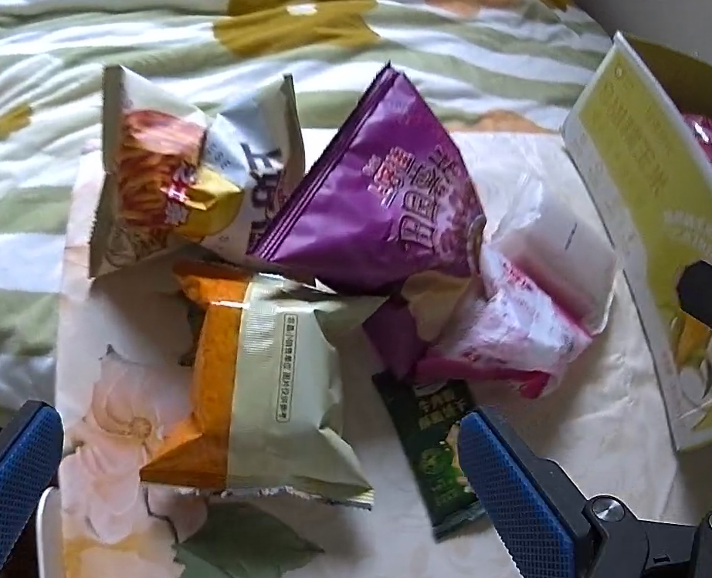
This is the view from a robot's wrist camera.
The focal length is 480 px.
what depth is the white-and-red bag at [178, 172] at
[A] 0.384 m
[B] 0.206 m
[B] 0.206 m
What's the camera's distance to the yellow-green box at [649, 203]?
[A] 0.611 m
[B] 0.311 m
[B] 0.311 m
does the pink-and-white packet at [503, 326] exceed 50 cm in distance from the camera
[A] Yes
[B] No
[B] No
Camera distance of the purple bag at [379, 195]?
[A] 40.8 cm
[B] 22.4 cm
[B] 22.4 cm
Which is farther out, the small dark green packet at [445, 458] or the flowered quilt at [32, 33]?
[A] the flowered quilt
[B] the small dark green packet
[A] the flowered quilt
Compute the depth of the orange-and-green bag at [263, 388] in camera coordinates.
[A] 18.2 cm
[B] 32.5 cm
[A] 18.2 cm
